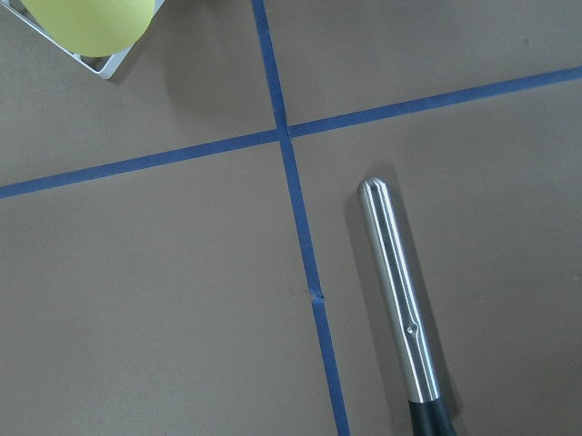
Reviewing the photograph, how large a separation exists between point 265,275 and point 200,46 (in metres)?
0.197

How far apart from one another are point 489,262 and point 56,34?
346 millimetres

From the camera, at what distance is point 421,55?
13.49 inches

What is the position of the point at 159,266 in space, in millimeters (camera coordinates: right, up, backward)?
(-109, -38, -350)

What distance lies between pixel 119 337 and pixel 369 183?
0.240 m

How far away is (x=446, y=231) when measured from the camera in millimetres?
340

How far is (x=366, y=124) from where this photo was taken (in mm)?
344

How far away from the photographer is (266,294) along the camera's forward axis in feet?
1.134

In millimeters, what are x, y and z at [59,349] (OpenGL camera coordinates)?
(-194, -108, -353)

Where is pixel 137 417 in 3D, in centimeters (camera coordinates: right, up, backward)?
(-12.7, -16.3, -34.9)

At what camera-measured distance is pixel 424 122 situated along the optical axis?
342 mm

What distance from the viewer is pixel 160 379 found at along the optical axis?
13.72 inches

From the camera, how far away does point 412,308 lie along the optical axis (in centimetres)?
32.5

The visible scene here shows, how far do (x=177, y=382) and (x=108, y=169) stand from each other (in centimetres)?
18.6

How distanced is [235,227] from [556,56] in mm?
293

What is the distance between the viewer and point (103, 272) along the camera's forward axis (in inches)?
13.87

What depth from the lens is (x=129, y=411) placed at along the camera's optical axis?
34.9cm

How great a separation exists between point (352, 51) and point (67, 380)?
36.0 cm
